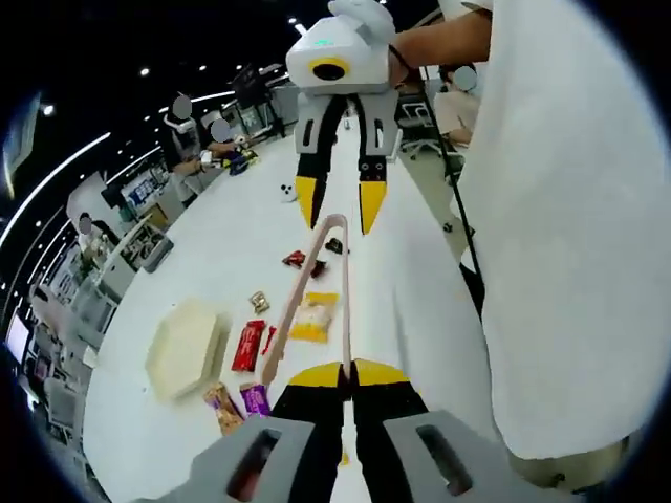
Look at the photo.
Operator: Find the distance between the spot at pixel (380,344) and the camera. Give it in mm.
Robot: About 239 mm from the camera.
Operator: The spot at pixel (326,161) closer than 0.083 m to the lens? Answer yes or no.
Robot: No
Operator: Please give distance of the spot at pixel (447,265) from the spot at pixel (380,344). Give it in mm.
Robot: That's roughly 144 mm.
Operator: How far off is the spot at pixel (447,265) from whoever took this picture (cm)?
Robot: Somewhere near 28.6 cm.
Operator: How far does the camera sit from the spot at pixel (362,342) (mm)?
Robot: Roughly 248 mm from the viewpoint.
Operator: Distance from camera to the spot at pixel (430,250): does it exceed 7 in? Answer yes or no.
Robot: Yes
